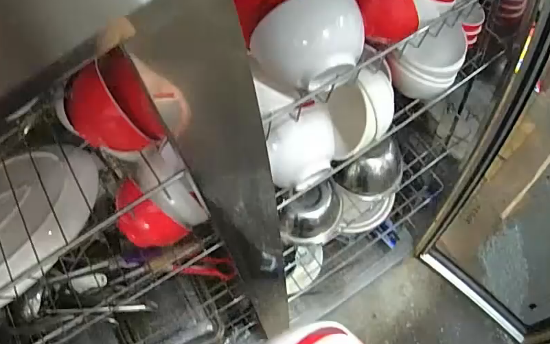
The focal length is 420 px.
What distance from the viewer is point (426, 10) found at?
41.3 centimetres

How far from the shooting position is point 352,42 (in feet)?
1.289

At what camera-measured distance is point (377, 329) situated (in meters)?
1.453

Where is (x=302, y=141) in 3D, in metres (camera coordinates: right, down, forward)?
(0.033, -0.036, 0.502)

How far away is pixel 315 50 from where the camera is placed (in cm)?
39.1

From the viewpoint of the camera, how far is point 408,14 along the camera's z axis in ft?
1.450

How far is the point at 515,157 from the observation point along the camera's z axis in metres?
1.699

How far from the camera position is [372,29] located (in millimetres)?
464

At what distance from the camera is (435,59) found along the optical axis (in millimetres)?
624

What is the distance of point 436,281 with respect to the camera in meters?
1.504
